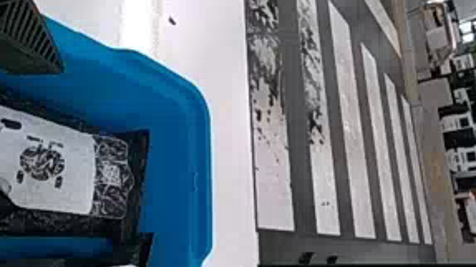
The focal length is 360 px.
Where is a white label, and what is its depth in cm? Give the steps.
Location: (37, 155)
Edges: (31, 207), (46, 120)
Span in pixels = √((46 - 31)² + (207 - 120)²) = 88 px
Physical span ≈ 5.2 cm
Depth = focal length × physical span / span in pixels = 360 × 5.2 / 88 = 21.3 cm
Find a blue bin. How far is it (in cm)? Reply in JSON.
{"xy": [116, 88], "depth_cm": 23.5}
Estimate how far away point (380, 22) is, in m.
5.134
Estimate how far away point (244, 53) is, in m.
0.474
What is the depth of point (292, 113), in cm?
236.0
